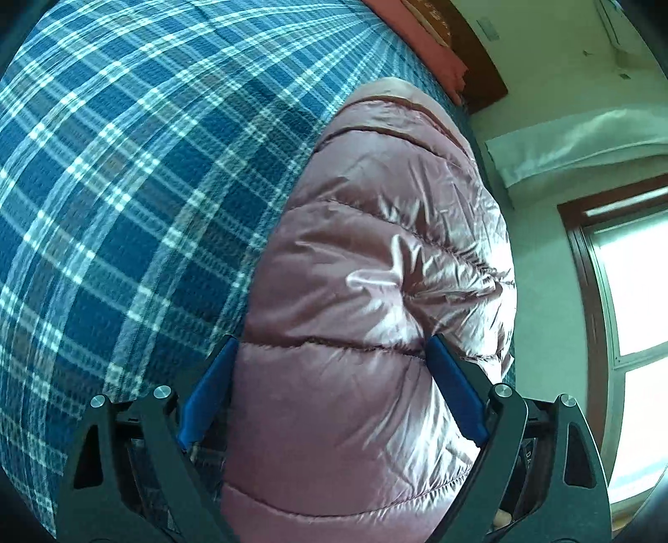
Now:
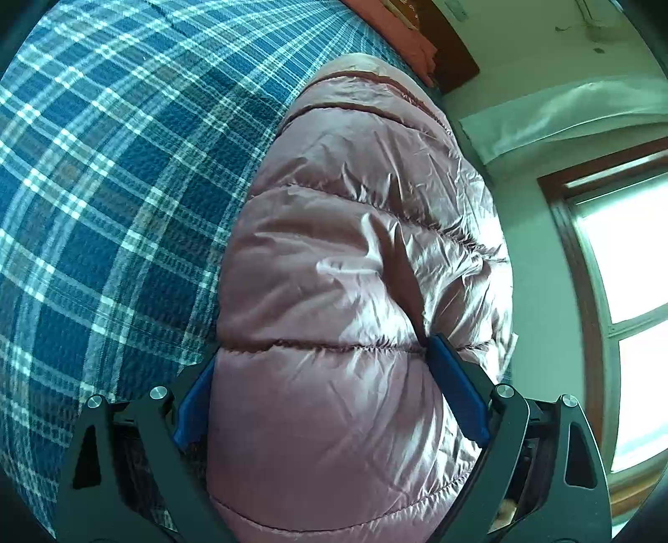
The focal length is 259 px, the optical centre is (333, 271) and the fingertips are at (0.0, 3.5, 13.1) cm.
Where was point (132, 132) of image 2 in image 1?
[176, 134]
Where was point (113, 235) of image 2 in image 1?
[155, 231]
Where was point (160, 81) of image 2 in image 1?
[204, 87]
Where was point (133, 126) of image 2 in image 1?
[178, 128]
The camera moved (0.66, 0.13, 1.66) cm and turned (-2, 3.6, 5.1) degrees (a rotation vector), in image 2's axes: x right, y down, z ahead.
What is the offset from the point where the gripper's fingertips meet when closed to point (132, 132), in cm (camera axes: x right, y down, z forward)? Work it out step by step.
Same point in image 1: (176, 134)
Lens distortion: too large to triangulate
Depth by eye: about 12.1 cm
Right of the camera: about -14.3 cm
Down from the camera: about -9.9 cm
Offset = (right, down, depth) - fingertips = (-14.3, -9.9, 12.1) - (0.0, 3.5, 13.1) = (-14.3, -13.4, -1.0) cm
Between the fingers? no
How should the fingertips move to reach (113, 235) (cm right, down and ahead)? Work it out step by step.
Same point in image 1: (155, 231)
Lens distortion: too large to triangulate
Depth by eye: about 11.2 cm
Right of the camera: about -13.2 cm
Down from the camera: about -2.1 cm
Offset = (right, down, depth) - fingertips = (-13.2, -2.1, 11.2) - (0.0, 3.5, 13.1) = (-13.2, -5.6, -1.9) cm
Between the fingers? no
